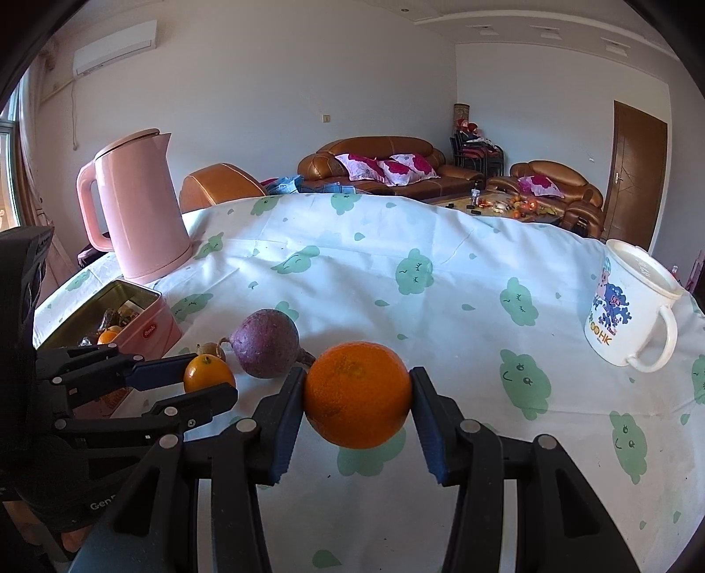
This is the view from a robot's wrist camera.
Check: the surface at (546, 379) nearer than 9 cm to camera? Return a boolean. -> False
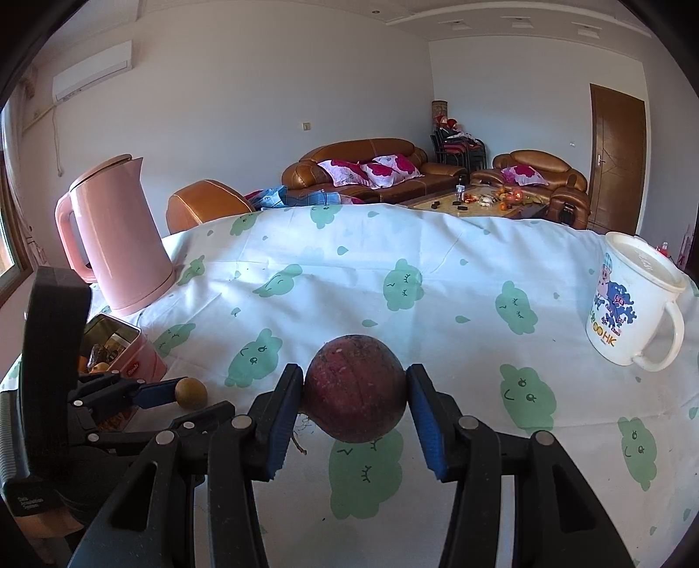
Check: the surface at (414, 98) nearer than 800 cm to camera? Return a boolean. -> True
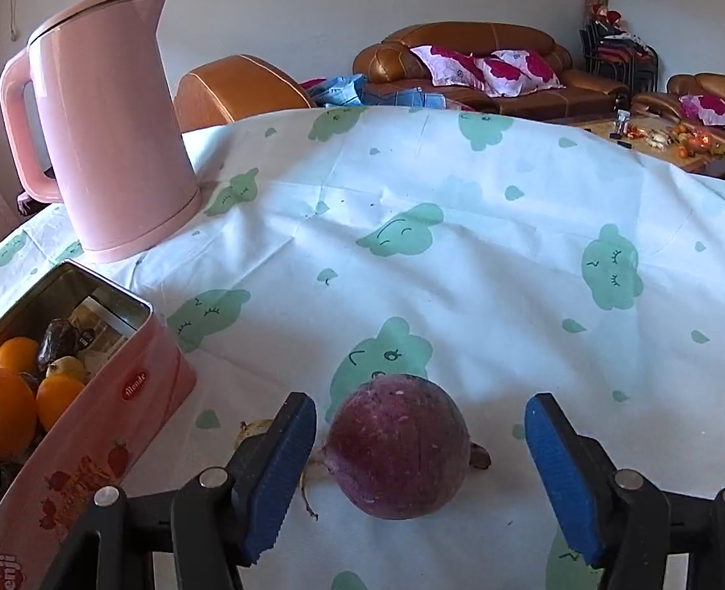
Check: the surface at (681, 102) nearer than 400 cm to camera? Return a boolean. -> True
